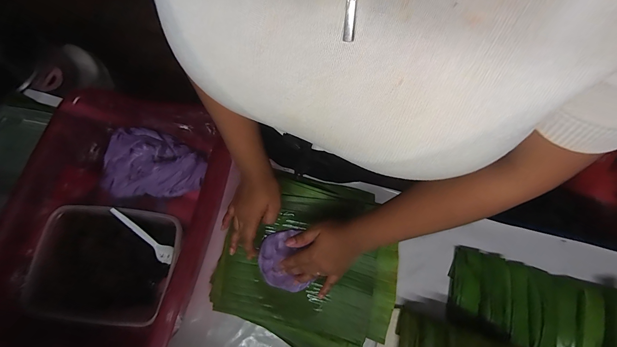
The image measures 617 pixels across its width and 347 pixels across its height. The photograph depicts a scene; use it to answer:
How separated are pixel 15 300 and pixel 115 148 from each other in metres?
0.273

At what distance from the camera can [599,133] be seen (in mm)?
208

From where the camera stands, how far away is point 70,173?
1.698 ft

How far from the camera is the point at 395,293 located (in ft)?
1.691

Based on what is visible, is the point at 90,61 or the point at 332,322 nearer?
the point at 332,322

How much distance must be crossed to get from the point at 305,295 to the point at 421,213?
26.8 cm

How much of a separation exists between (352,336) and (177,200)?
0.397m

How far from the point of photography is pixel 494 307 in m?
0.490

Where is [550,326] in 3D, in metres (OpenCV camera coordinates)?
(0.391, 0.247, 0.477)

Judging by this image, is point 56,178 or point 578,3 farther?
point 56,178

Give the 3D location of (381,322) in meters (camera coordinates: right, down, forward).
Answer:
(0.121, 0.249, 0.494)

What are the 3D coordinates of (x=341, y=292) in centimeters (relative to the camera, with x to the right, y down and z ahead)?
(5.7, 20.5, 50.9)

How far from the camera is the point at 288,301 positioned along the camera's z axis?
504mm

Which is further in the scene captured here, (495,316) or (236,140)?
(495,316)

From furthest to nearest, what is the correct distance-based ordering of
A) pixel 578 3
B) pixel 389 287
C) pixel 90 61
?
pixel 90 61 → pixel 389 287 → pixel 578 3

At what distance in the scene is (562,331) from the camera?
0.478 m

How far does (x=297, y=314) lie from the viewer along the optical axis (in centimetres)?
49.8

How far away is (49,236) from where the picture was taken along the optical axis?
0.489 metres

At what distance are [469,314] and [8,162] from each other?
0.923 meters

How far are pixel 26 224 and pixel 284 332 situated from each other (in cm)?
44.7

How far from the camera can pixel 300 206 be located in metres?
0.543

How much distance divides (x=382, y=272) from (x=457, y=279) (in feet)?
0.422

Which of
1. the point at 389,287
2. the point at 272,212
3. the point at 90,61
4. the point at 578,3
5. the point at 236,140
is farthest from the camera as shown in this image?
the point at 90,61
